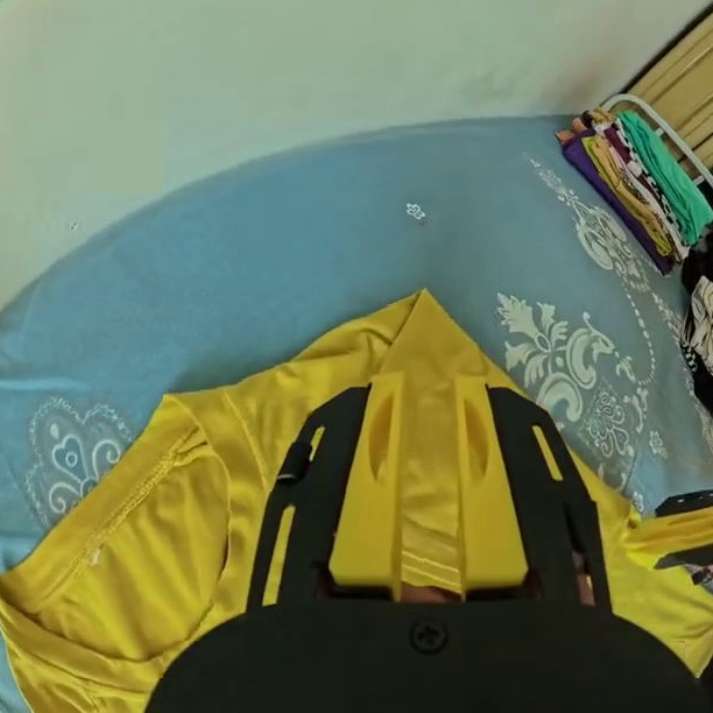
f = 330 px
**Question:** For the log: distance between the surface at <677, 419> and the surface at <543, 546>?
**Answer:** 602 mm

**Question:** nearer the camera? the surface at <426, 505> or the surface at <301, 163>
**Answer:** The surface at <426, 505>

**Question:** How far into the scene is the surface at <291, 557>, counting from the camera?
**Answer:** 65 mm

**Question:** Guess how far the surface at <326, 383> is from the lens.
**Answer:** 258 mm

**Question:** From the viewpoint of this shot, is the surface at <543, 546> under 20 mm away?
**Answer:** No

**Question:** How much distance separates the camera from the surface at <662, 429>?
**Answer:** 356 mm

